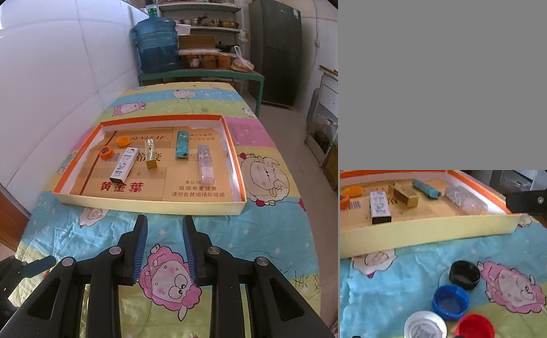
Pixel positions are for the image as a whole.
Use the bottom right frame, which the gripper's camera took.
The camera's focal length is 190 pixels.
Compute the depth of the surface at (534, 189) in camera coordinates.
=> 1.290 metres.
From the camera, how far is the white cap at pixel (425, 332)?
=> 0.129 metres.
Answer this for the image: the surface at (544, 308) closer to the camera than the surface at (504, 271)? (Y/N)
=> Y.
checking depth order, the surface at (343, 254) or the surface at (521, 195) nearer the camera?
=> The surface at (521, 195).
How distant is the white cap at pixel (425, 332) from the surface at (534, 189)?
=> 1.469 metres.
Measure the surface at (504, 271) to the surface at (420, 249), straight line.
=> 0.098 metres.
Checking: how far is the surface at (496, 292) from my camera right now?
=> 0.186 metres.
